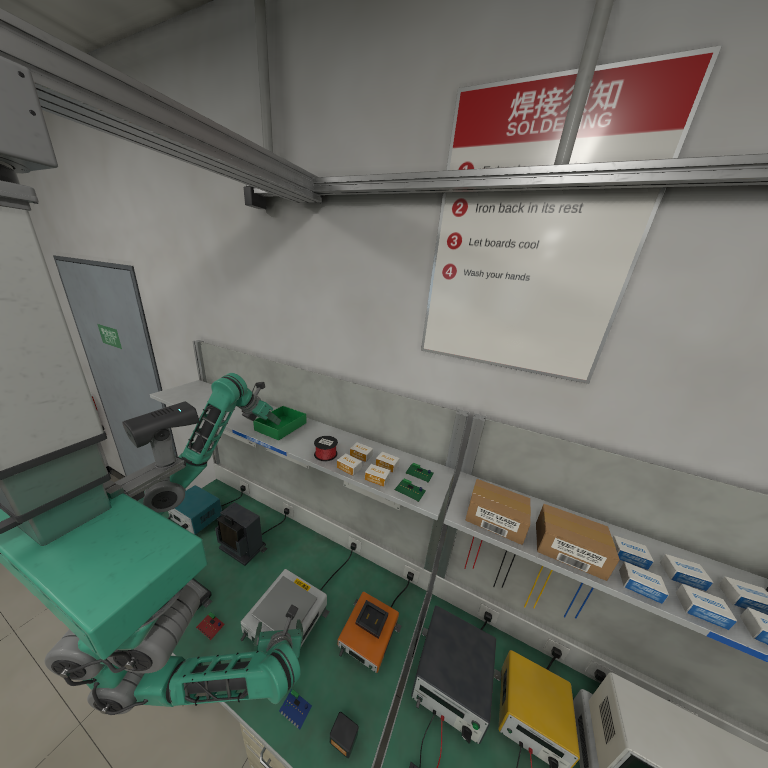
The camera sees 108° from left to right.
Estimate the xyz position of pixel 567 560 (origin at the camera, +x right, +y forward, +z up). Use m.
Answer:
(0.480, 0.721, -0.462)

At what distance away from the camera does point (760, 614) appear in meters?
0.62

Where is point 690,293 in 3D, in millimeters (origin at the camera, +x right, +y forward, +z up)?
(742, 668, 219)

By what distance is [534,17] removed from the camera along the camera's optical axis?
640 mm

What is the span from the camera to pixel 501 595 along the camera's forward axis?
116.3 centimetres

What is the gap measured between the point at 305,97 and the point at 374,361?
90.6cm

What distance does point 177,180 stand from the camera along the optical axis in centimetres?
126.1

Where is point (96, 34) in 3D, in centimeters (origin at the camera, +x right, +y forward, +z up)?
(-119.4, 114.4, 145.1)

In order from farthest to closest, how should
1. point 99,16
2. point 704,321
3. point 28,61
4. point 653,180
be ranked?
point 99,16
point 704,321
point 653,180
point 28,61

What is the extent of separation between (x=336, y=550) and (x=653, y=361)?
1.54m

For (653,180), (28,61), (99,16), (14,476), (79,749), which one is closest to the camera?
(28,61)

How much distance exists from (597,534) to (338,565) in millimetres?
1162

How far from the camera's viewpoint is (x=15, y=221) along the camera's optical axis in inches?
15.95

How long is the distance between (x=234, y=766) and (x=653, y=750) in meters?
1.73

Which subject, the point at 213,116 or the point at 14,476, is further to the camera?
the point at 213,116

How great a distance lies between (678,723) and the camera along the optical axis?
0.76 meters

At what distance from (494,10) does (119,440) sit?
3512mm

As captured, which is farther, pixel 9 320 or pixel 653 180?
pixel 653 180

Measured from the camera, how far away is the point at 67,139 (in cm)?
151.3

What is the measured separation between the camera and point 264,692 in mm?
617

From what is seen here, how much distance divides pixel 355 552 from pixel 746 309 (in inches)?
65.78

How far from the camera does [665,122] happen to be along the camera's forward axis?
0.60 meters

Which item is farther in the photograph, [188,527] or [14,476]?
[188,527]
